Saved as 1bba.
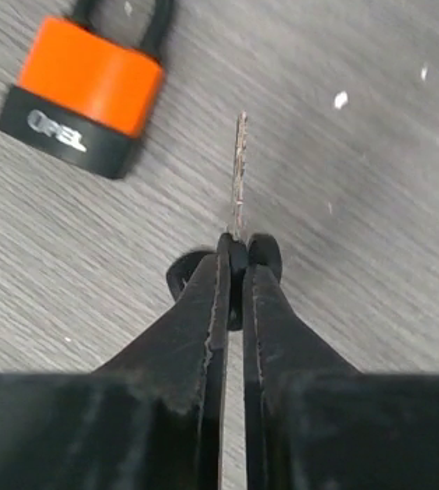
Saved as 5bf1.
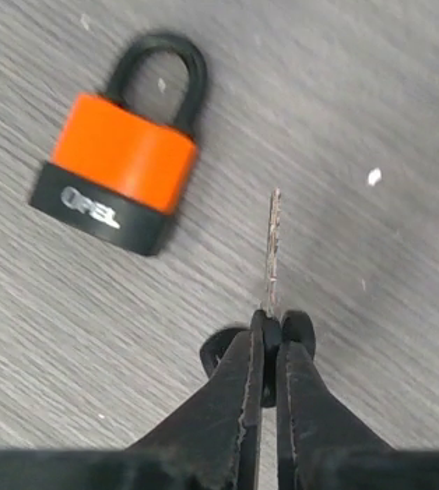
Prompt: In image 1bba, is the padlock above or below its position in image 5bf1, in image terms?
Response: above

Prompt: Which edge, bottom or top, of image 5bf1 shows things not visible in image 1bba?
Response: top

